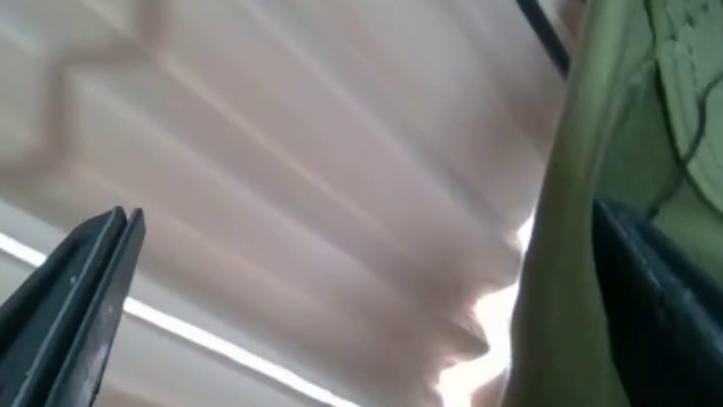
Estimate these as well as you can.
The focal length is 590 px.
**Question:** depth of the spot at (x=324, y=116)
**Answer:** 79.7 centimeters.

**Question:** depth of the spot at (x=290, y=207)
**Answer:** 80.2 centimeters.

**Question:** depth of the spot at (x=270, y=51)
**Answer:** 72.1 centimeters.

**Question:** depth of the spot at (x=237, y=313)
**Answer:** 75.1 centimeters.

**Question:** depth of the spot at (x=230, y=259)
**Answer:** 74.5 centimeters.

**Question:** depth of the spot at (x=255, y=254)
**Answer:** 77.5 centimeters.

